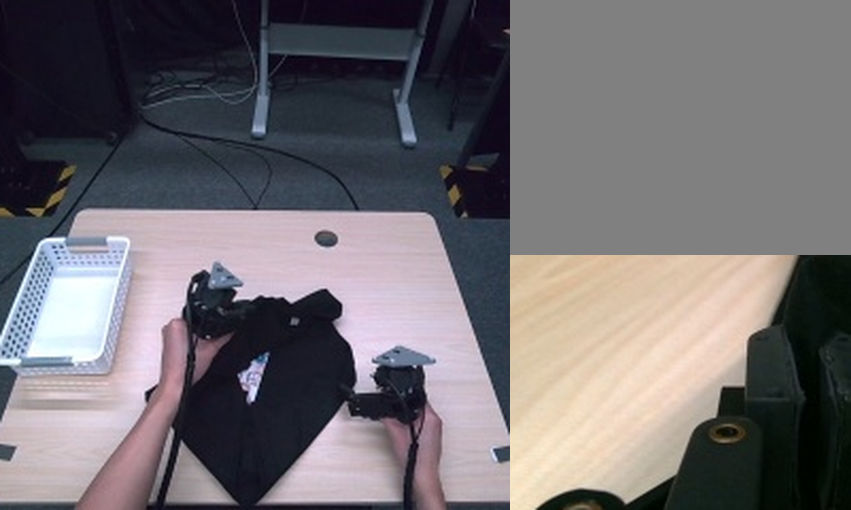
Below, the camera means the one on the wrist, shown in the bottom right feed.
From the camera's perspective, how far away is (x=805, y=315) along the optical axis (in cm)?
12.2

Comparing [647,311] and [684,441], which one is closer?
[684,441]

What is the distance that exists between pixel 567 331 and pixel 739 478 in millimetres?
191

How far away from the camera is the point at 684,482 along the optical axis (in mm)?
64

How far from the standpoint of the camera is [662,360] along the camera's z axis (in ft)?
0.738

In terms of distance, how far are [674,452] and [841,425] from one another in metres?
0.127

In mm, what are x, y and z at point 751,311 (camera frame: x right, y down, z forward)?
(38, -38, 233)

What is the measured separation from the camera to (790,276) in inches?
9.51

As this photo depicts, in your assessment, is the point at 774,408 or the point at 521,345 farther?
the point at 521,345

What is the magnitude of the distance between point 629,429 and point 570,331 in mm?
65

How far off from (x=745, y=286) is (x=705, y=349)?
47mm

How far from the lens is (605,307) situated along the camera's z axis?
0.244 m

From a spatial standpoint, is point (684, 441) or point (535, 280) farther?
point (535, 280)

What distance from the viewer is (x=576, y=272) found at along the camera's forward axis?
0.257 metres

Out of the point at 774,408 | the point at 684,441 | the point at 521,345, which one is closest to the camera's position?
the point at 774,408

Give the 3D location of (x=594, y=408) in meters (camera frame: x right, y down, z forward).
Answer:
(-0.038, 0.012, 0.216)

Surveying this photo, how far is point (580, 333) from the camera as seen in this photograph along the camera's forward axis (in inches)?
9.34

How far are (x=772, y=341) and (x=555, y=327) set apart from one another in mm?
158

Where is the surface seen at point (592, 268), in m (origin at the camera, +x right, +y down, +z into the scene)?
(-0.048, -0.065, 0.257)

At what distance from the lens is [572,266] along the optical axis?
10.20 inches

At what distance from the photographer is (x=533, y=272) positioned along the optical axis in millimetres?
259

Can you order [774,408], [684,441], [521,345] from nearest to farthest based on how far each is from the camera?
[774,408] → [684,441] → [521,345]
